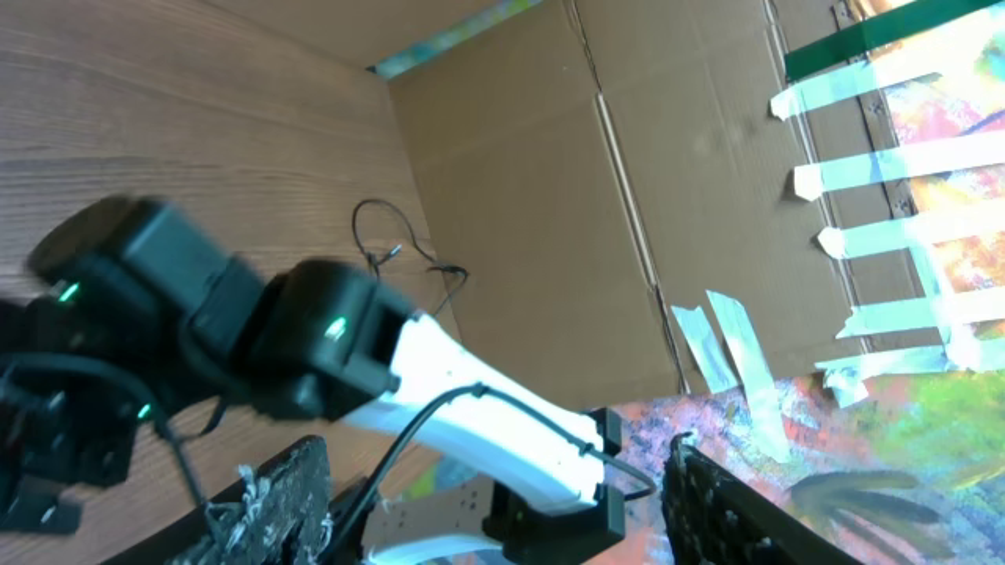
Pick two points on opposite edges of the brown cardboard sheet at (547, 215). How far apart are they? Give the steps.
True size: about 41.7 cm
Edges: (436, 247), (619, 195)
Size in pixels = sqrt((619 - 436)^2 + (247 - 195)^2) = 190 px
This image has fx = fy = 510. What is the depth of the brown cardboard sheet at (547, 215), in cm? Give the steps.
Distance from the camera = focal length * true size / size in pixels = 510 * 41.7 / 190 = 111.9 cm
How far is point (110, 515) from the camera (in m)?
0.482
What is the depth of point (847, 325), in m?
0.876
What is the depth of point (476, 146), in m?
1.095
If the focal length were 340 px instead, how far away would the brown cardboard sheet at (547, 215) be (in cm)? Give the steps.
Distance from the camera = focal length * true size / size in pixels = 340 * 41.7 / 190 = 74.6 cm
